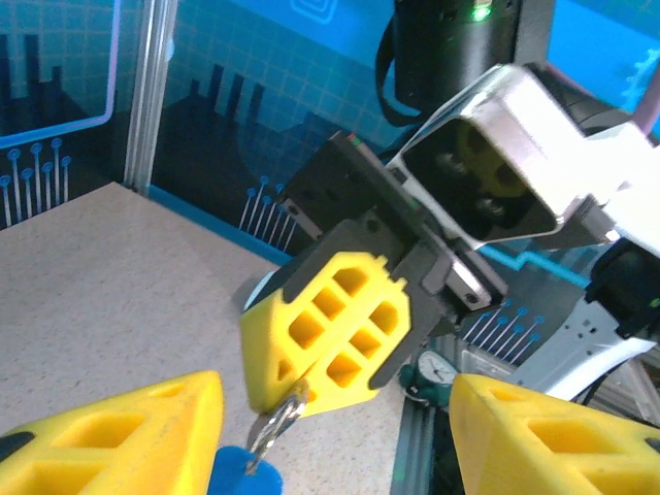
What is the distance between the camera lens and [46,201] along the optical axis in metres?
0.691

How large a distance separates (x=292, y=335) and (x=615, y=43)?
665 mm

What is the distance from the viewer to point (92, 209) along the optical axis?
0.744 metres

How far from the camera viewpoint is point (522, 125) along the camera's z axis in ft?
0.323

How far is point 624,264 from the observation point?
392 millimetres

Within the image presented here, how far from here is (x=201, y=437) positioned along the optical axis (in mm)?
81

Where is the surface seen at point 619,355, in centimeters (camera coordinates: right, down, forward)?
(29.2, 10.9, 40.0)

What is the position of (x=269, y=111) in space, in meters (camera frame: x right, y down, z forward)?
(-0.112, -0.250, 0.743)

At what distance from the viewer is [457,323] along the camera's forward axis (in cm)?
18.4

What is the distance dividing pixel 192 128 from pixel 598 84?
70.6 centimetres

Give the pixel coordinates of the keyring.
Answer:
[275, 424]

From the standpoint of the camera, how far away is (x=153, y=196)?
88.6 cm

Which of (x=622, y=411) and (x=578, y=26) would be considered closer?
(x=578, y=26)

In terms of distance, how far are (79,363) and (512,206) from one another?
57.0 centimetres

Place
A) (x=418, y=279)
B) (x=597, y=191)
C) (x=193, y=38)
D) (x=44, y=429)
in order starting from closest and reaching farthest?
(x=44, y=429) < (x=597, y=191) < (x=418, y=279) < (x=193, y=38)

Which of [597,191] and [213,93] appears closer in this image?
[597,191]

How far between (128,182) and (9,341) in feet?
1.476

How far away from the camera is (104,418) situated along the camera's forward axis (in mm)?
71
